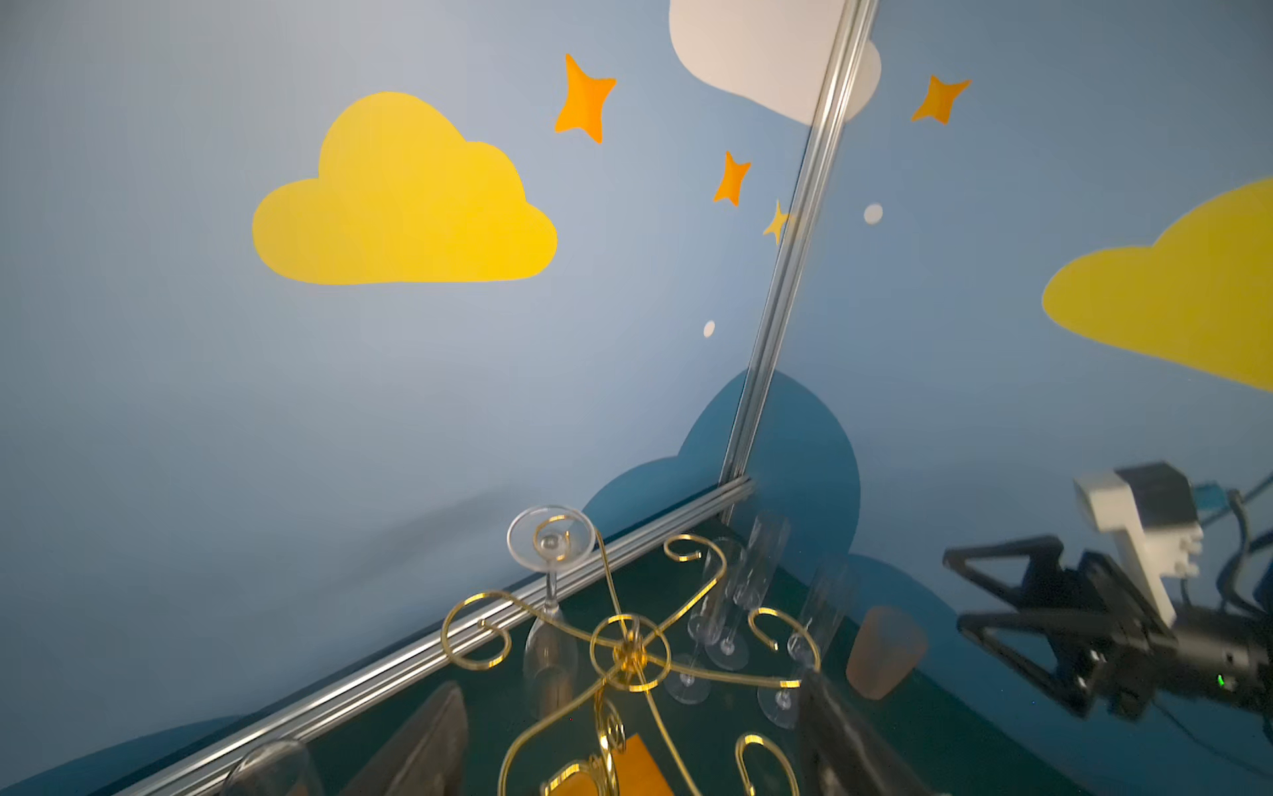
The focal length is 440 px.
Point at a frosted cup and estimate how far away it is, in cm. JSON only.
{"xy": [890, 645], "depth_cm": 61.1}
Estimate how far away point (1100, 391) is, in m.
0.521
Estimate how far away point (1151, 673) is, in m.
0.270
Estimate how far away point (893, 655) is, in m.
0.605
